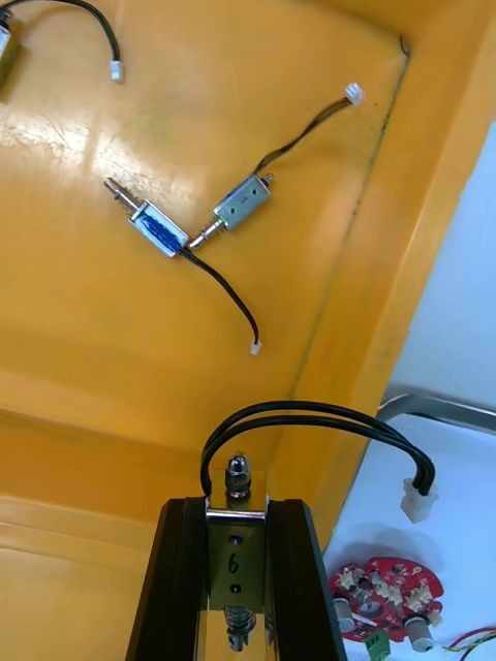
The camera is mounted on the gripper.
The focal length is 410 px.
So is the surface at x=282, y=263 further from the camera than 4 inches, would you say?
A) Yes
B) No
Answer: A) Yes
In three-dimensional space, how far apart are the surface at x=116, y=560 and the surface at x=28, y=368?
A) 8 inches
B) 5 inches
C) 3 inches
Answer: B) 5 inches
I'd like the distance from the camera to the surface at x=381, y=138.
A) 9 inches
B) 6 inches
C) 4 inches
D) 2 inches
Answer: A) 9 inches
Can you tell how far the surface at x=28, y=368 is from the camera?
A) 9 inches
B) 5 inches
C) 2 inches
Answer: A) 9 inches
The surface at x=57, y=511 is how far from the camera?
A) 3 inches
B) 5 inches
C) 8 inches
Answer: C) 8 inches
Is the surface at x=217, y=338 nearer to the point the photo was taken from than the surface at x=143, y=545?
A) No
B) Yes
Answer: A) No
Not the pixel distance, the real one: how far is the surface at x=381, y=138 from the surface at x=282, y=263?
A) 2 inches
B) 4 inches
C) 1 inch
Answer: B) 4 inches
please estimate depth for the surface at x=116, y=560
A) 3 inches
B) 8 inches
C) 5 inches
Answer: B) 8 inches
